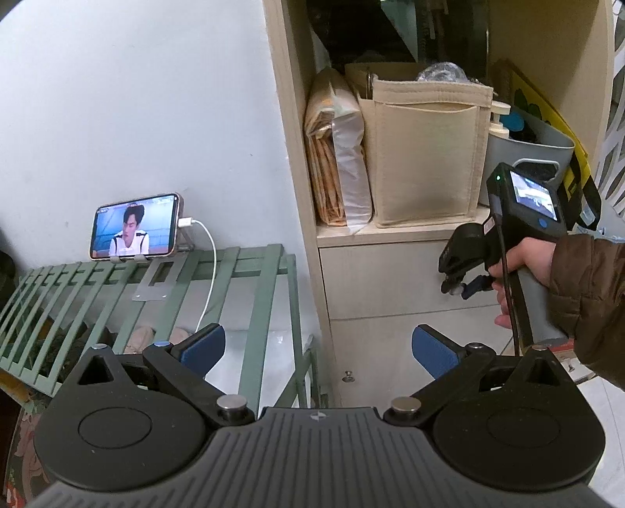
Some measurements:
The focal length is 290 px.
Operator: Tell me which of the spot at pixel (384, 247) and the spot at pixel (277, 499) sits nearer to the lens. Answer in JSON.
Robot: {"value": "spot at pixel (277, 499)"}
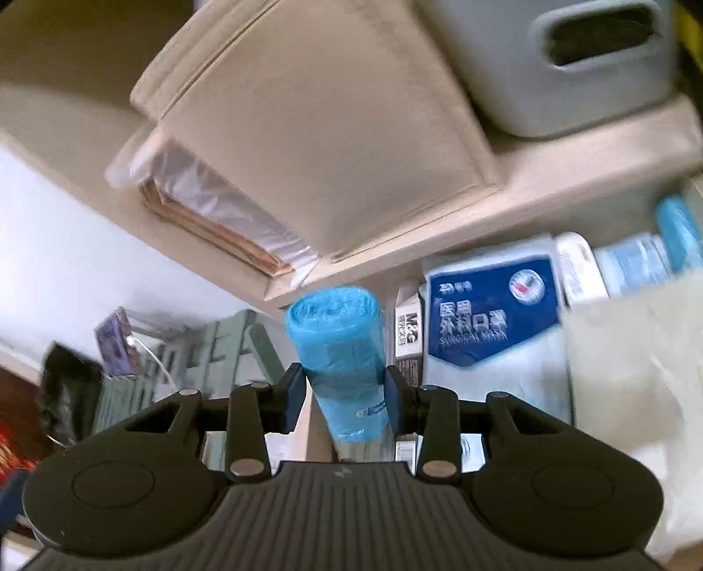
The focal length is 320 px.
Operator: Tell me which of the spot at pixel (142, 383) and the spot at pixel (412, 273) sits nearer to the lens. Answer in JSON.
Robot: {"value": "spot at pixel (412, 273)"}
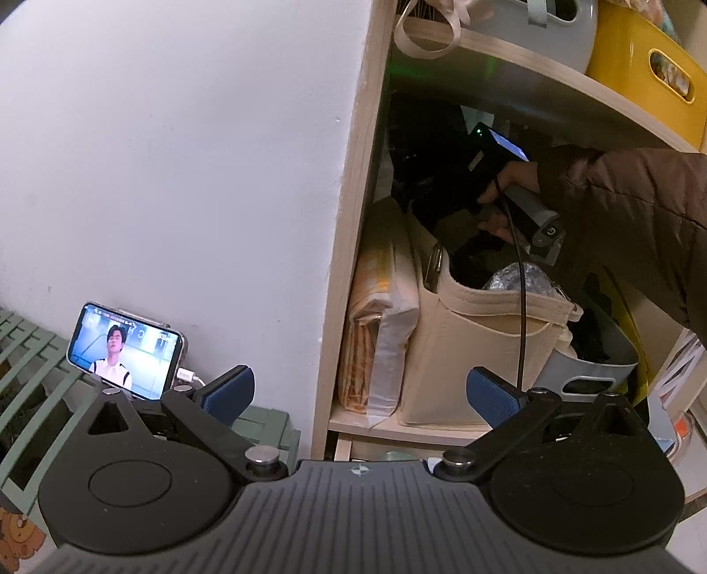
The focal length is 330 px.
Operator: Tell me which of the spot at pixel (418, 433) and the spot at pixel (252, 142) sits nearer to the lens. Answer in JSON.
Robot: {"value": "spot at pixel (252, 142)"}
